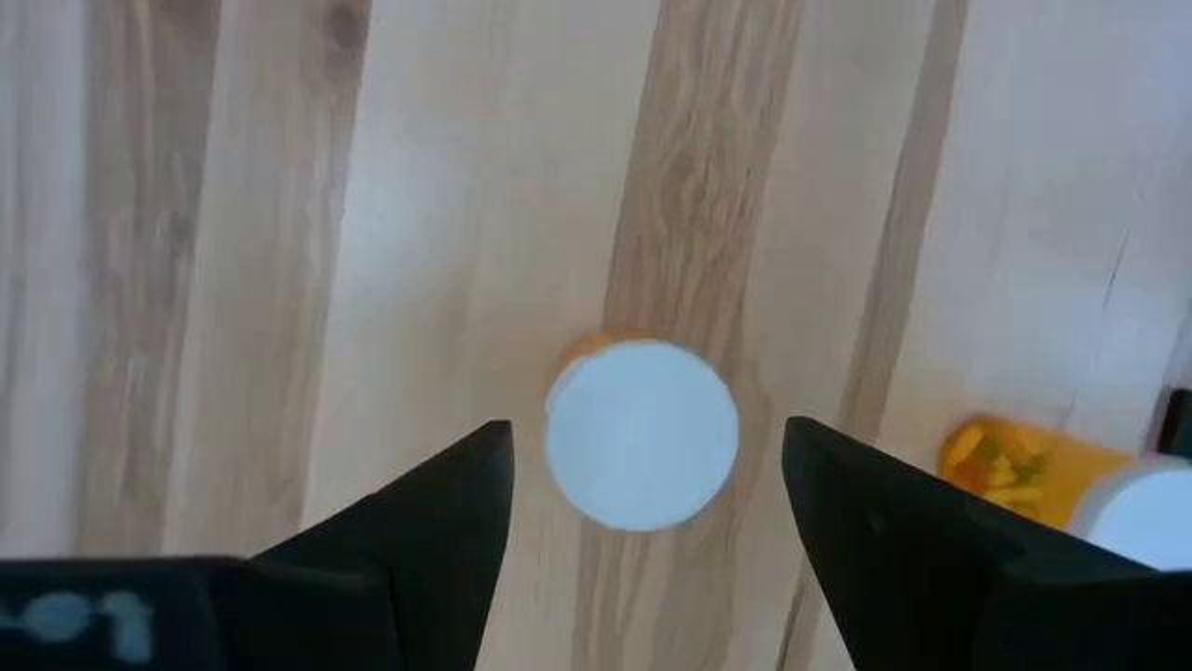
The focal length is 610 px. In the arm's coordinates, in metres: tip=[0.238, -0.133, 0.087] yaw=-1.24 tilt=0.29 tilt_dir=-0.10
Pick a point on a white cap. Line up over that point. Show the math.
White cap: at (639, 401)
Going straight down, the gripper lands at: (627, 413)
Gap right in the picture ≈ 0.003 m
Gap up in the picture ≈ 0.003 m
Picture right, in the arm's axes = (cos(yaw), sin(yaw)) = (cos(-1.24), sin(-1.24)) = (0.325, -0.946)
Picture up, in the arm's axes = (-sin(yaw), cos(yaw)) = (0.946, 0.325)
Move = gap right · picture right + gap up · picture up = 0.003 · (0.325, -0.946) + 0.003 · (0.946, 0.325) = (0.004, -0.002) m
New position = tip + move = (0.238, -0.133) + (0.004, -0.002) = (0.242, -0.135) m
Length of the move = √(0.004² + (-0.002)²) = 0.004 m
Already lined up (within 0.02 m)? 0.004 < 0.02, so yes
